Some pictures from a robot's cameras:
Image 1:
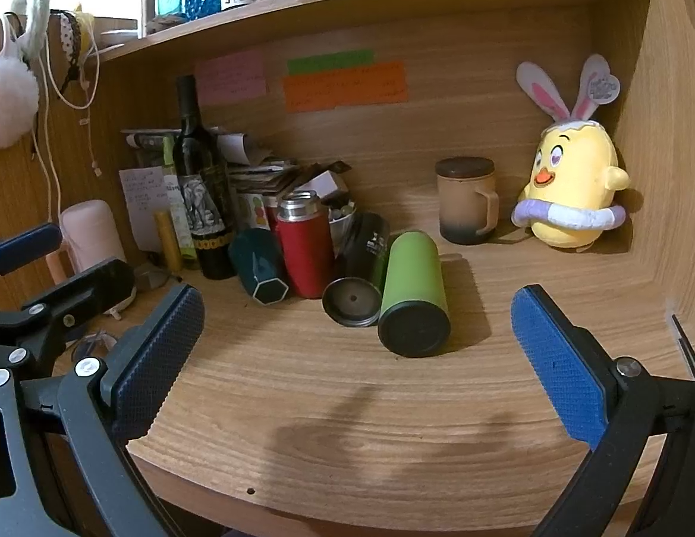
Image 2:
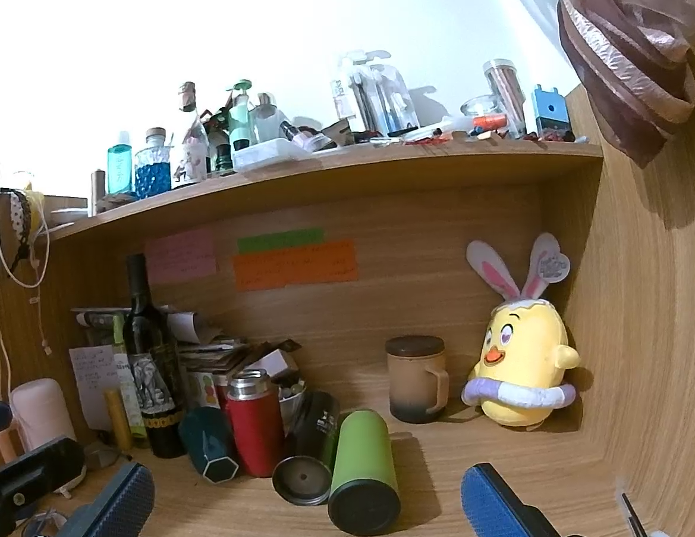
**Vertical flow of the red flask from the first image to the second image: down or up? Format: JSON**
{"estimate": "down"}

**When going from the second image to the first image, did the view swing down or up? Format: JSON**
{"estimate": "down"}

